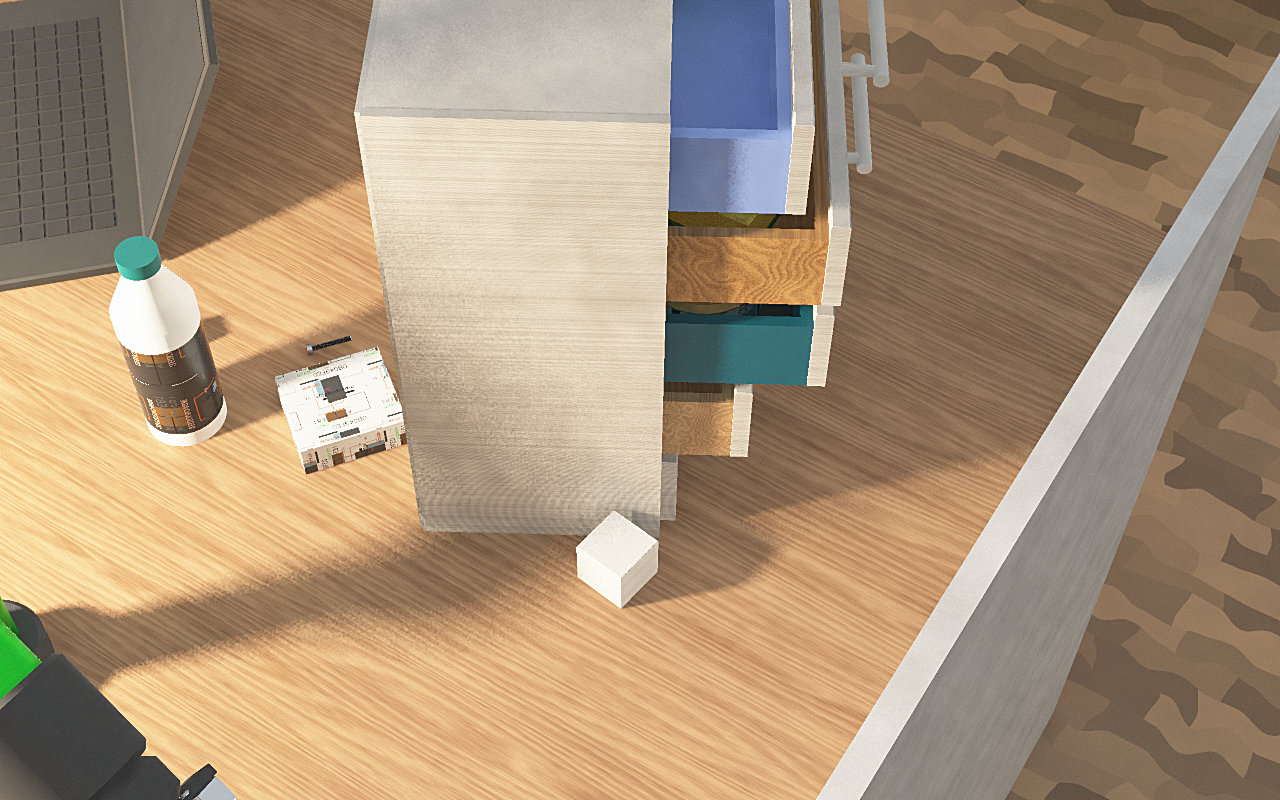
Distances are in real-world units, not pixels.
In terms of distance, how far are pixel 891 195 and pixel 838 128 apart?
42.6cm

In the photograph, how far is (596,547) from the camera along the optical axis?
51.22 inches

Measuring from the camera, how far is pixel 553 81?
1043 millimetres

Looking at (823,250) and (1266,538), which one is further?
(1266,538)

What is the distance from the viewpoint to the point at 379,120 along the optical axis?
40.41 inches

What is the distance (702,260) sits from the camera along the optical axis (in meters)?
1.13

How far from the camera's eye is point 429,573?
133.5cm

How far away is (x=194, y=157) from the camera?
5.211 feet

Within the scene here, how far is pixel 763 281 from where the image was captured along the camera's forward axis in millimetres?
1143

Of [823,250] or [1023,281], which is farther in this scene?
[1023,281]

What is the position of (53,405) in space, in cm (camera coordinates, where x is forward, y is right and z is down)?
(142.5, -45.3, 0.4)

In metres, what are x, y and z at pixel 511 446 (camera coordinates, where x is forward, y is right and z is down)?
(1.270, -0.088, 0.032)

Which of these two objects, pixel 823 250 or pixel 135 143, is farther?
pixel 135 143

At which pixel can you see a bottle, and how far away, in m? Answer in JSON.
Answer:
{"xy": [165, 347], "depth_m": 1.311}

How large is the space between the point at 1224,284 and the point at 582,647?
158.2cm

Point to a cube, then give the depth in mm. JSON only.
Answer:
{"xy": [617, 559], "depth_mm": 1295}

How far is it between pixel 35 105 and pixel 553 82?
744 mm

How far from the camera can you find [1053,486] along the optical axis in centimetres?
114.5

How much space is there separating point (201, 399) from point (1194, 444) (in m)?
1.48
